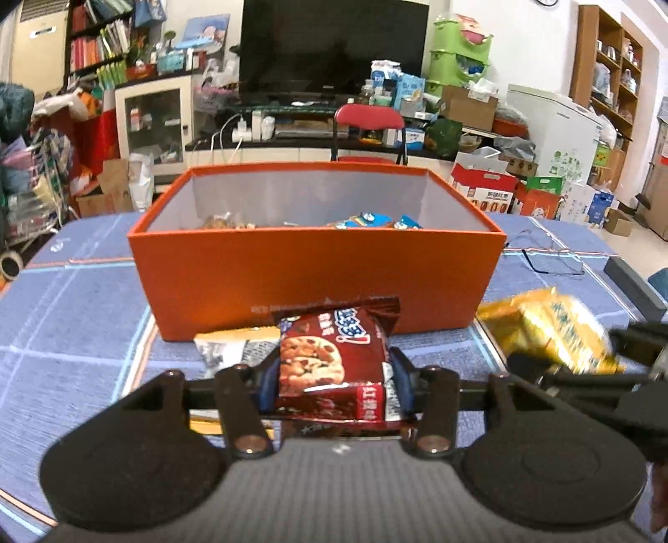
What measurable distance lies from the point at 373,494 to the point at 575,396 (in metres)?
0.13

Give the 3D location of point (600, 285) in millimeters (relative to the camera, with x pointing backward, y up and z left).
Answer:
(-384, -11, -418)

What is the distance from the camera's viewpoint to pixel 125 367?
20.5 centimetres

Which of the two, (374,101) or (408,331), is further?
(374,101)

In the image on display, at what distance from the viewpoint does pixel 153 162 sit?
1.27 meters

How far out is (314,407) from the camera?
0.12 meters

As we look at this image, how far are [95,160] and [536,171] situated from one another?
8.262 feet

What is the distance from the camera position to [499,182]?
1.41 meters

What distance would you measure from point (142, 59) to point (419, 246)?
1902 millimetres

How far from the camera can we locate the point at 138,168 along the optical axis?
120.1 cm

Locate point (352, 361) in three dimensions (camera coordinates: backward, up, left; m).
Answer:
(-0.127, -0.035, -0.003)

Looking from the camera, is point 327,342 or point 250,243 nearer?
point 327,342

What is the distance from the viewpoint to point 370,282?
0.23 metres

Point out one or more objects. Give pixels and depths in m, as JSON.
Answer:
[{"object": "blue checked tablecloth", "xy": [84, 318], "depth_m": 0.238}, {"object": "big orange box", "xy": [317, 267], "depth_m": 0.212}, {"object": "dark red cookie pack", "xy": [330, 359], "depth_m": 0.128}]

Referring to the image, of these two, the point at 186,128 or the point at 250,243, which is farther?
the point at 186,128

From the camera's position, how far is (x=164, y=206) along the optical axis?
238 mm

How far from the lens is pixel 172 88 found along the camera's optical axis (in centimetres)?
117.0

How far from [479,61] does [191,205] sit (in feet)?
6.39
